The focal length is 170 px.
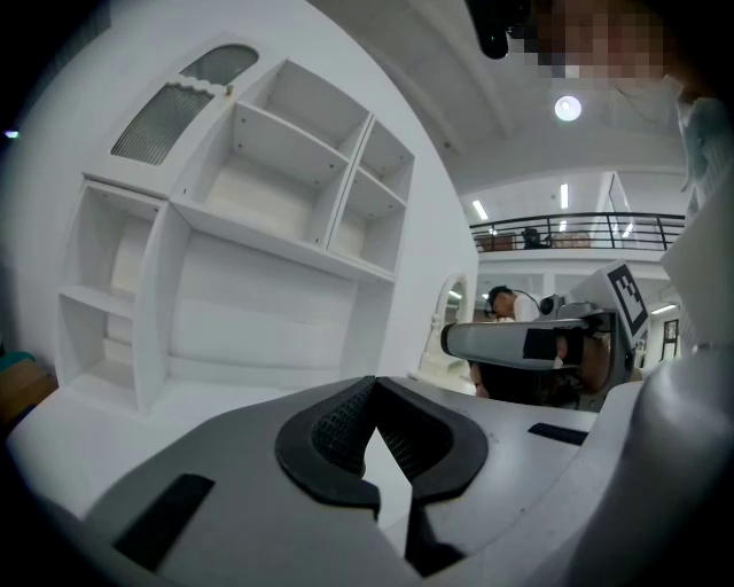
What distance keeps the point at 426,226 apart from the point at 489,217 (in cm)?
510.9

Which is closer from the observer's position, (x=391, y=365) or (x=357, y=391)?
(x=357, y=391)

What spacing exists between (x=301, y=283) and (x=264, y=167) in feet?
1.530

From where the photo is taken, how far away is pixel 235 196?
0.456 metres

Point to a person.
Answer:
[505,304]

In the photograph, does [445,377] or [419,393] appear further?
[445,377]

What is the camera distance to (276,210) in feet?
1.820

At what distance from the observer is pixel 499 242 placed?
345.1cm

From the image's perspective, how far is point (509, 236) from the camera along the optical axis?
324.5 cm

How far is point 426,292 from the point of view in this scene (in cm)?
117.7

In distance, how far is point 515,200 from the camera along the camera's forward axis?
11.841 ft

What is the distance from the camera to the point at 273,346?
1.908ft

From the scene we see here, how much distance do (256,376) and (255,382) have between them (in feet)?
0.074

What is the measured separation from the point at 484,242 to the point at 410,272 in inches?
155.03

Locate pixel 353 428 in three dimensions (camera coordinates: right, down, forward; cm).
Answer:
(-0.9, 7.2, 7.8)

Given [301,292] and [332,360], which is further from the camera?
[332,360]

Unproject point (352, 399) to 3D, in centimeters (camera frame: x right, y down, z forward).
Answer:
(-0.9, 5.5, 8.1)

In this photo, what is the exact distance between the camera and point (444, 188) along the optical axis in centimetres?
131.7
